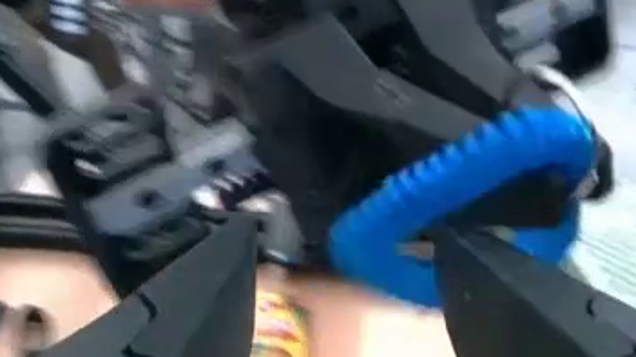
Would the point at [600, 4] be more than 0.085 metres from the camera in this shot? Return a boolean. -> True
Find the depth of the point at [138, 202]. -> Its depth is about 0.161 metres.
Please tell me whether the point at [375, 116] or the point at [526, 270] is farther from the camera. -> Probably the point at [375, 116].
How far away from the viewer does the point at [481, 339] sit? -> About 0.090 metres.
Checking: how far is the point at [520, 274] from my camera right now? -> The camera is 0.083 metres from the point at [520, 274].
How far is the point at [520, 274] away from the point at [138, 202]? -> About 0.110 metres, straight-line.
